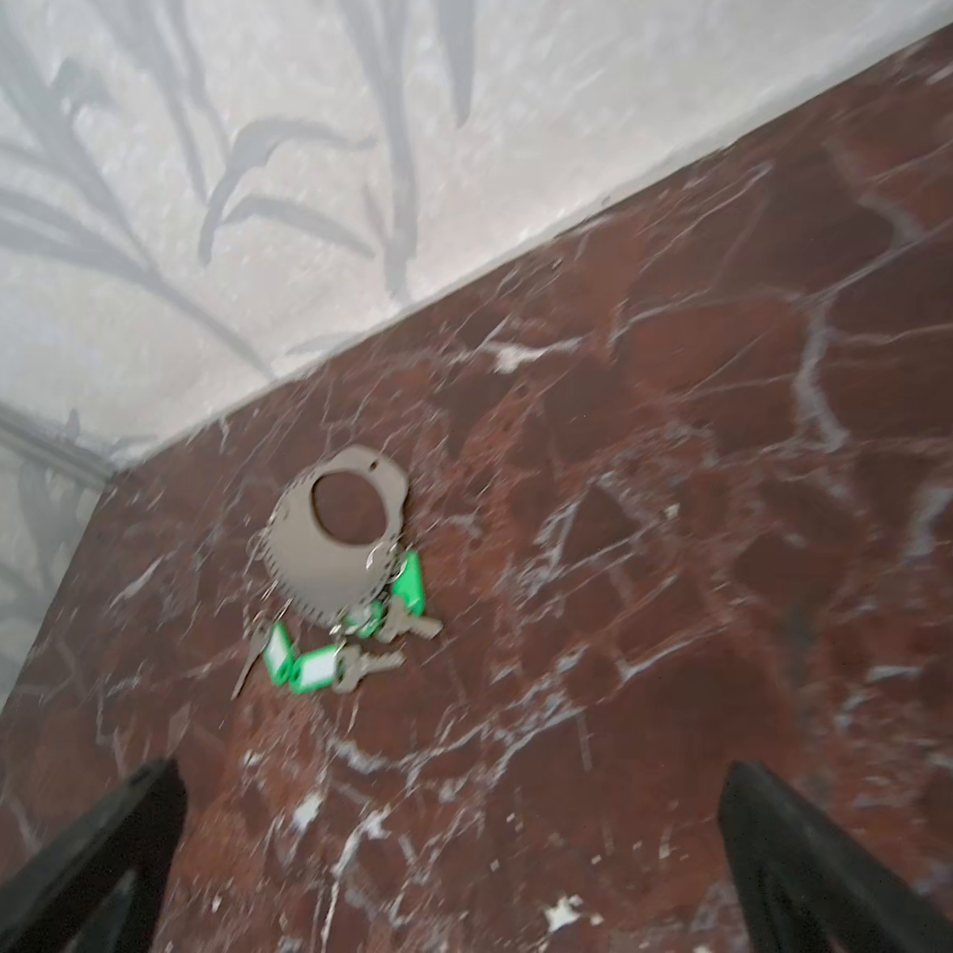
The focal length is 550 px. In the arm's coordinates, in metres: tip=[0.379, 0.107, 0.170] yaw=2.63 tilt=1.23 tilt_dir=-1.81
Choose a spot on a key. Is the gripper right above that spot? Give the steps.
Key: pixel (353, 664)
Where the gripper would land: (705, 860)
Gap right in the picture ≈ -0.179 m
Gap up in the picture ≈ 0.104 m
Picture right, in the arm's axes = (cos(yaw), sin(yaw)) = (cos(2.63), sin(2.63)) = (-0.872, 0.490)
Picture up, in the arm's axes = (-sin(yaw), cos(yaw)) = (-0.490, -0.872)
Move = gap right × picture right + gap up × picture up = -0.179 × (-0.872, 0.490) + 0.104 × (-0.490, -0.872) = (0.105, -0.178) m
New position = tip + move = (0.379, 0.107) + (0.105, -0.178) = (0.484, -0.071) m
Length of the move = √(0.105² + (-0.178)²) = 0.207 m
Lined up (within 0.02 m)? 0.207 ≥ 0.02, so no
